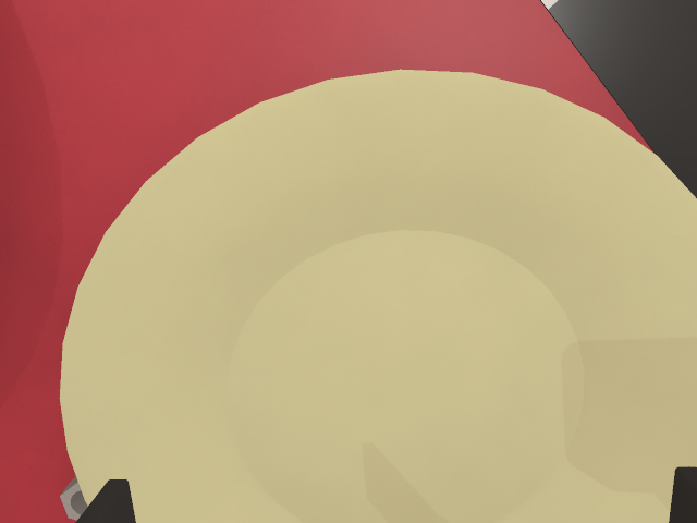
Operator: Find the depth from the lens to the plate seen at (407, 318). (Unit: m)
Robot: 0.169 m, roughly.
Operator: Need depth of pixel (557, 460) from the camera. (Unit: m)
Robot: Somewhere near 0.184 m.
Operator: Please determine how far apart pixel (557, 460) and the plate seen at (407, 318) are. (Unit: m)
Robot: About 0.077 m.
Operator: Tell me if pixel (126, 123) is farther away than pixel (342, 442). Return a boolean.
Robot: False
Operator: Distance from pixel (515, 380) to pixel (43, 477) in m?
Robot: Straight line: 0.170 m.
